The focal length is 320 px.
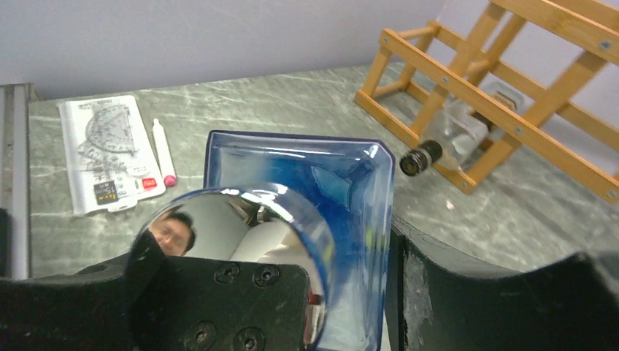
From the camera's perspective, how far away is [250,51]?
50.0 cm

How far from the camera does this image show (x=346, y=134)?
46.6 centimetres

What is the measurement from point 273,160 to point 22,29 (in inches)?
16.65

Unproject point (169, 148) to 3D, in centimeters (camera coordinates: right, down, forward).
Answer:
(-17.4, -3.0, 37.7)

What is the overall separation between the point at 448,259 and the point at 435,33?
506 millimetres

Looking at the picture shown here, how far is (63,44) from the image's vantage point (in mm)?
380

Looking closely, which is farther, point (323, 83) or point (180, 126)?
point (323, 83)

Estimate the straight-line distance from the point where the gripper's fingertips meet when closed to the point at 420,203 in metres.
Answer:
0.29

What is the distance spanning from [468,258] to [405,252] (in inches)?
0.66

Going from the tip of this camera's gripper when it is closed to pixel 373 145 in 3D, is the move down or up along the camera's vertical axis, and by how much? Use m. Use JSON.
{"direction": "up", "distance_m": 0.029}

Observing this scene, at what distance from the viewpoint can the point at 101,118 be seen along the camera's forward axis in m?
0.38

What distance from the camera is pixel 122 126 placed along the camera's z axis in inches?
14.93

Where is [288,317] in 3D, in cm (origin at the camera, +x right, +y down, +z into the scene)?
(-0.6, 3.3, 7.3)

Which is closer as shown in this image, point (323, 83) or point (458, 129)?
point (458, 129)

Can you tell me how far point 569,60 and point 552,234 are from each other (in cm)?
29.1

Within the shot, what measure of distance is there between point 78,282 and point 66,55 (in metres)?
0.46

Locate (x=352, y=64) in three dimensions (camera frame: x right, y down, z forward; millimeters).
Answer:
(75, -218, 632)

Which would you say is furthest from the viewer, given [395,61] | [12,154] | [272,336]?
[395,61]

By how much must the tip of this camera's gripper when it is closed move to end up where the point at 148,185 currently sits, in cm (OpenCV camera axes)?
(-17.0, -0.7, 18.4)

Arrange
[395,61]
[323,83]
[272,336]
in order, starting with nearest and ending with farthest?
[272,336]
[323,83]
[395,61]

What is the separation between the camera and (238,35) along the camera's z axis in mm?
470

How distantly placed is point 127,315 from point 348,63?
2.043 ft

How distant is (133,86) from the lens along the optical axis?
450 mm

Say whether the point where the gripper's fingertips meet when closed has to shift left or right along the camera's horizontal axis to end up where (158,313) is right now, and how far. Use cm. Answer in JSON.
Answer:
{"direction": "left", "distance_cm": 3.1}

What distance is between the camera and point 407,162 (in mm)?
360

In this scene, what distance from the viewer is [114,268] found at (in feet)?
0.26
